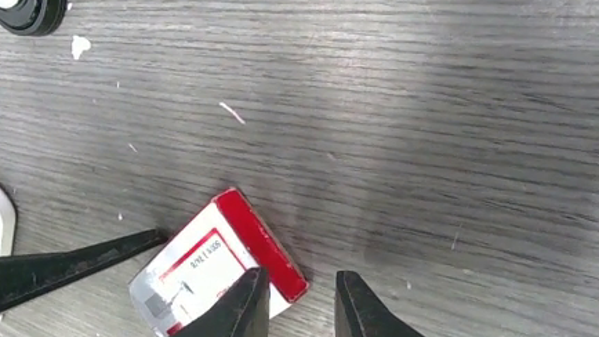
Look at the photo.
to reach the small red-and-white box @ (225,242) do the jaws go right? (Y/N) N
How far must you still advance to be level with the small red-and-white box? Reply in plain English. The approach depth from the fingertips to the small red-and-white box is about 17 mm.
